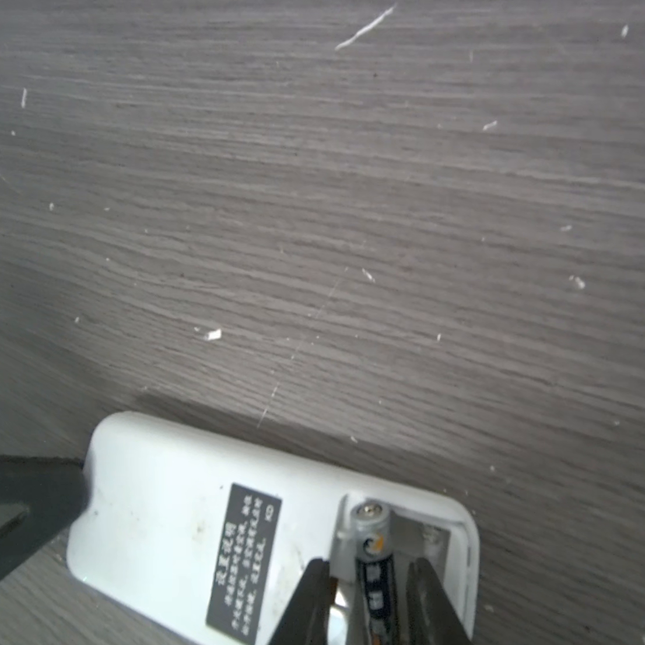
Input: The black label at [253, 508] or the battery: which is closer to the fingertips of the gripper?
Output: The battery.
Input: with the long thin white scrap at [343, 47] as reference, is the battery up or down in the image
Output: Down.
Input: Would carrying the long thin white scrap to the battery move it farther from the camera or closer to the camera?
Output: Closer.
